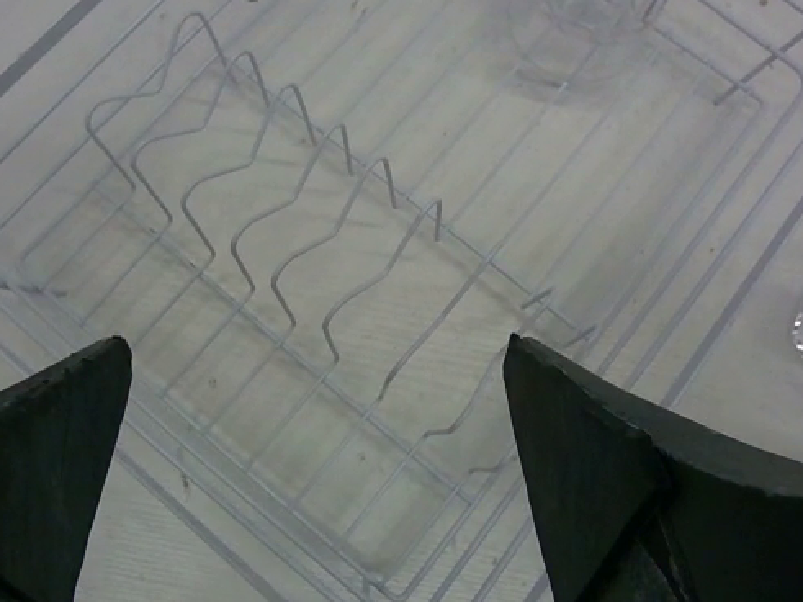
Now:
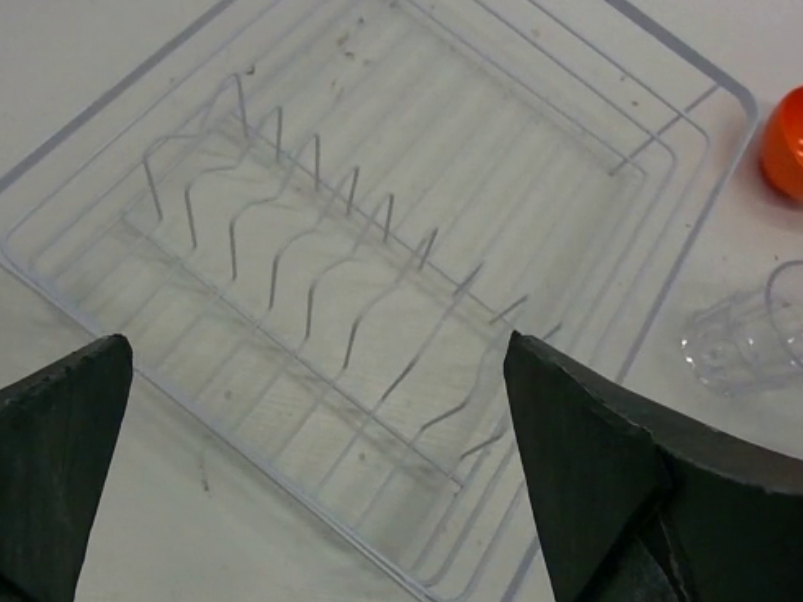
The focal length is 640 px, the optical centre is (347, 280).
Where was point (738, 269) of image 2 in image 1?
out of view
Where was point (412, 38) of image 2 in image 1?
out of view
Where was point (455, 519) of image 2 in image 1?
[465, 532]
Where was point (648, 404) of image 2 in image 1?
on the gripper
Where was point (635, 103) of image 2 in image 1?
[760, 2]
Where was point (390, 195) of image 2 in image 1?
[413, 143]
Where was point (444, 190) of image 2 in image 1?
[482, 134]
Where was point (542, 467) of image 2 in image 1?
on the gripper
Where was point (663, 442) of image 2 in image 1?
on the gripper
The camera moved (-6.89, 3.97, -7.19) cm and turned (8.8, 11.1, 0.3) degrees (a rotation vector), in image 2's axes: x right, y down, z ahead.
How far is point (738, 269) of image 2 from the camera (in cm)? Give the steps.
Match in image 1: out of view, so can't triangulate
Estimated depth ≈ 52.5 cm
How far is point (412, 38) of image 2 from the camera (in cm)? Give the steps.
Match in image 1: out of view, so can't triangulate
Estimated depth ≈ 53.3 cm
